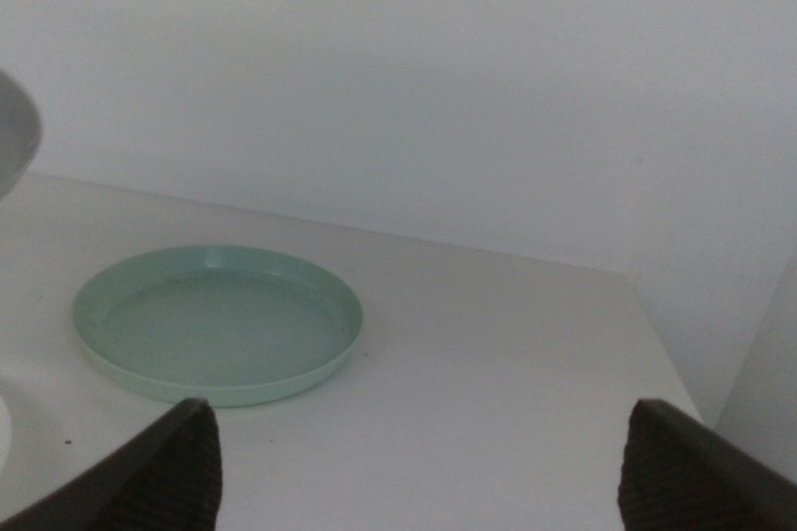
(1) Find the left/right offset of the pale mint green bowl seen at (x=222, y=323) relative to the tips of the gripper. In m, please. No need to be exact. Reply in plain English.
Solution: Taken left-right from the claw, the pale mint green bowl seen at (x=222, y=323) is located 0.12 m to the left.
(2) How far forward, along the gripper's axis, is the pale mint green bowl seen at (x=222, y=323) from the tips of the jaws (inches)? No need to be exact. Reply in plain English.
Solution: Projected onto the approach axis, the distance from the fingertips to the pale mint green bowl seen at (x=222, y=323) comes to 12 in.
